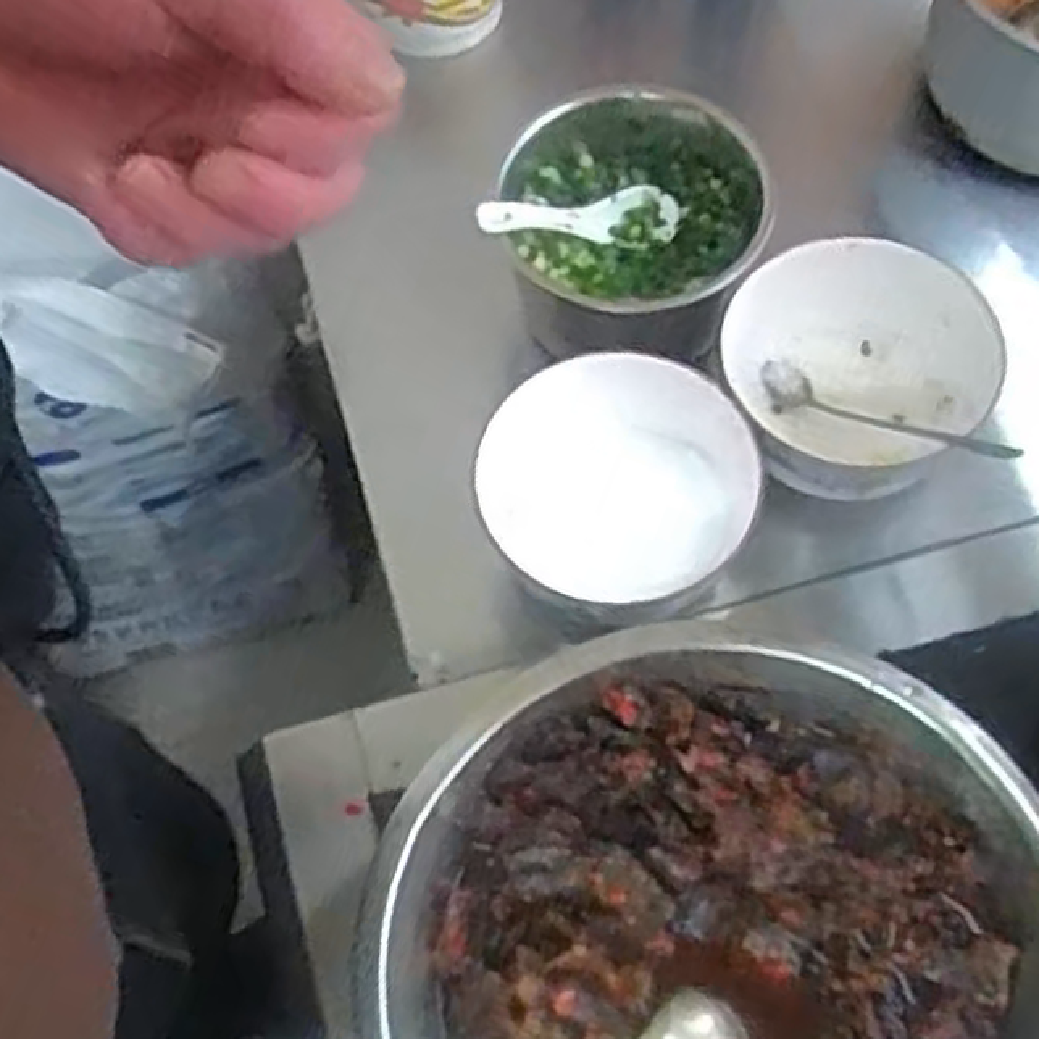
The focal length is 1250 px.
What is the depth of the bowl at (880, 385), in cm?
70.3
